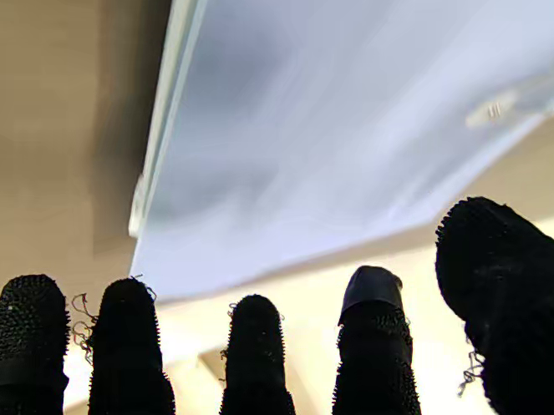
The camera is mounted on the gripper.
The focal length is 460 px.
(1) how far away is pixel (17, 272) from pixel (124, 179)
A) 11.0 cm
B) 16.8 cm
Solution: A
(2) What distance separates pixel (12, 43) from the camera?
A) 5.0 cm
B) 8.0 cm
C) 12.8 cm
D) 3.2 cm
Solution: C
(3) Of the two, pixel (502, 358) and pixel (73, 408), which is closest to the camera?
A) pixel (502, 358)
B) pixel (73, 408)
Solution: A
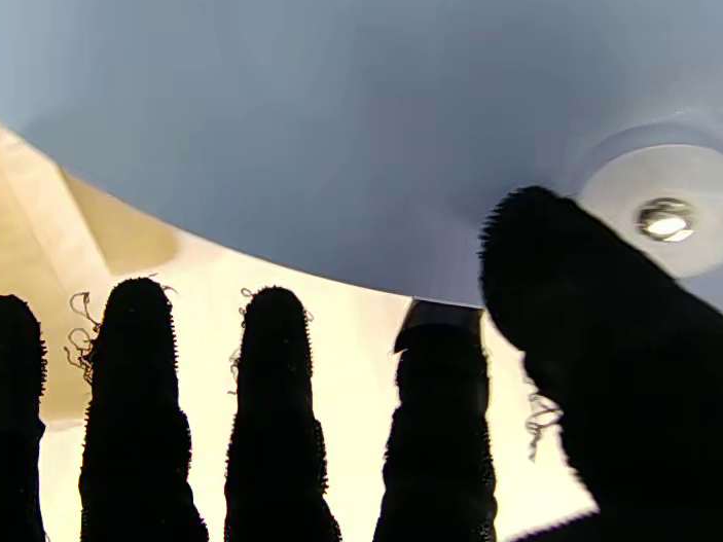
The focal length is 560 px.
(4) how far away is pixel (200, 356) from pixel (191, 254)
A) 8.3 cm
B) 15.4 cm
Solution: A
(5) What distance separates pixel (191, 254) from the camera?
A) 363.9 cm
B) 89.5 cm
C) 44.4 cm
D) 180.5 cm
Solution: C
(6) Of the two, pixel (217, 369) and pixel (64, 220), which is closest to the camera?
A) pixel (217, 369)
B) pixel (64, 220)
Solution: B
